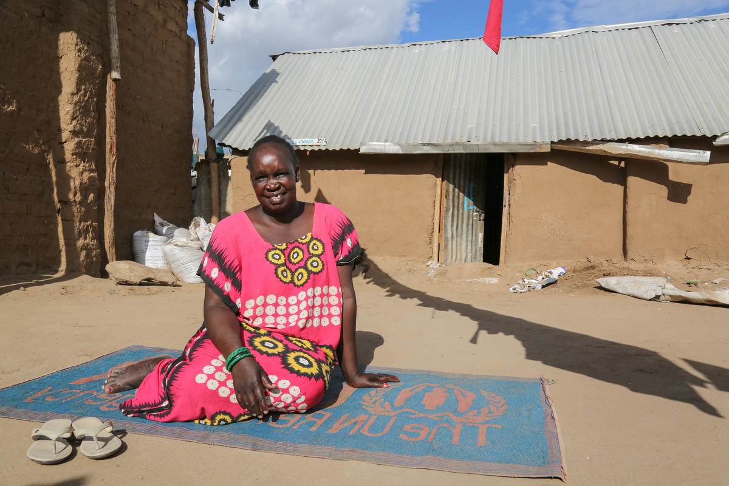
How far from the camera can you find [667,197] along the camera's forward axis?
6.80m

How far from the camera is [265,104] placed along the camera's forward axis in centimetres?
929

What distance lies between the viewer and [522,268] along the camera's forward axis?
7262 millimetres

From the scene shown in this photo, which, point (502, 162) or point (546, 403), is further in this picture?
point (502, 162)

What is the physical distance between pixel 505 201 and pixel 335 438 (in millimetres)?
5927

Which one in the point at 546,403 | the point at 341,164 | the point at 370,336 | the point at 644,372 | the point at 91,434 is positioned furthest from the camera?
the point at 341,164

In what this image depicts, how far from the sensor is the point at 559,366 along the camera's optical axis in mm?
3279

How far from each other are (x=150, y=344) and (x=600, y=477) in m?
3.16

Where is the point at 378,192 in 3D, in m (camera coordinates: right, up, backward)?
(0.21, 0.79, -7.83)

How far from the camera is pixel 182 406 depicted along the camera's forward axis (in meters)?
2.31

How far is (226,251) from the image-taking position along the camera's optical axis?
2508 mm

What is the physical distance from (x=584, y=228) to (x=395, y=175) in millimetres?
2839

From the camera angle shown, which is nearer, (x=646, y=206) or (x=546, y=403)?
(x=546, y=403)

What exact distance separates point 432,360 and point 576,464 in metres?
1.56

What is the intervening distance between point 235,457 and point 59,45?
6.12m

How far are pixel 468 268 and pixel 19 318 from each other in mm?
5548

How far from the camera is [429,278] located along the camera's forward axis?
24.3ft

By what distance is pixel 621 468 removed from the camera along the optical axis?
75.9 inches

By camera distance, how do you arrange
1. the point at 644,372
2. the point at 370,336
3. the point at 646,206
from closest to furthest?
the point at 644,372
the point at 370,336
the point at 646,206

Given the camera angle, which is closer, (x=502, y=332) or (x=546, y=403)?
(x=546, y=403)

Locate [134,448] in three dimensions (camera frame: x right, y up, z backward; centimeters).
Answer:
(-97, -86, -212)

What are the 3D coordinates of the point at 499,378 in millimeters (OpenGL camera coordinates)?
(789, -793, -2953)

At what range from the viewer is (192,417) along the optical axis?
92.1 inches
